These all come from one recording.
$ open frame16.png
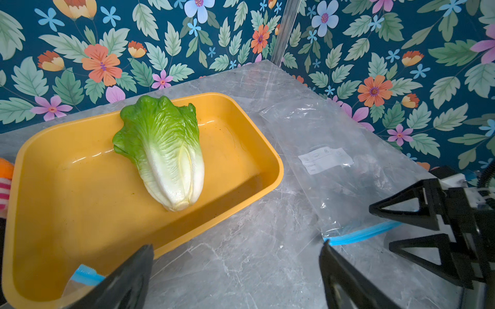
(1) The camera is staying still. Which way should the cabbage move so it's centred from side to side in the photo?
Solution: right
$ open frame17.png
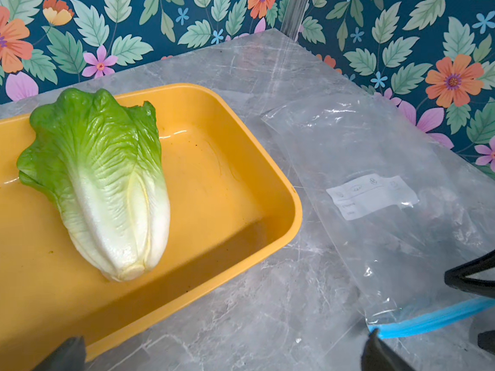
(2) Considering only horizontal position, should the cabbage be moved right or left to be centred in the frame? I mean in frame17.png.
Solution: right
